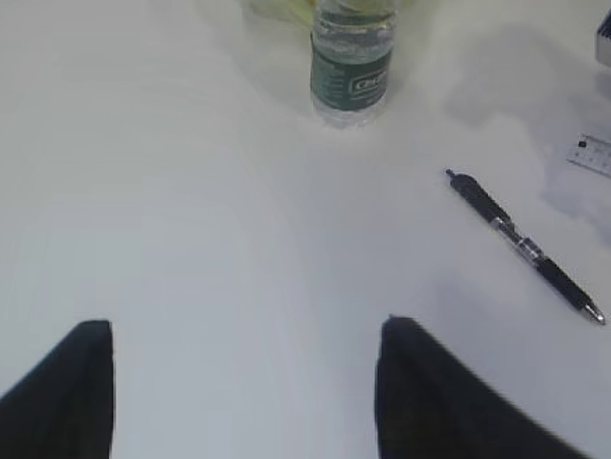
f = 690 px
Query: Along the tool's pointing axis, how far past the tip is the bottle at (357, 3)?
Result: 36.4 cm in the pointing direction.
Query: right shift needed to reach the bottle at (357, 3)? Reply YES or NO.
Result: YES
